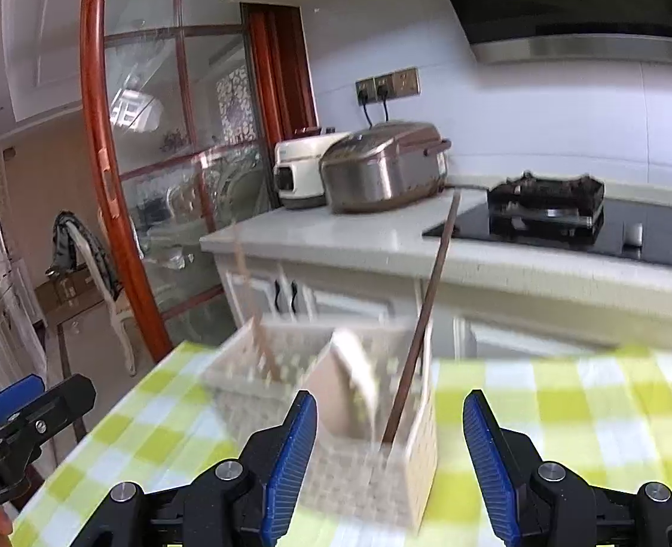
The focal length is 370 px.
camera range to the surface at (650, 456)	207 millimetres
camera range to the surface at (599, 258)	399 millimetres
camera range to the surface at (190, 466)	342 millimetres
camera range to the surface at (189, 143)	1207 millimetres
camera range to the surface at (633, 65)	577 millimetres
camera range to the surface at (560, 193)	568 millimetres
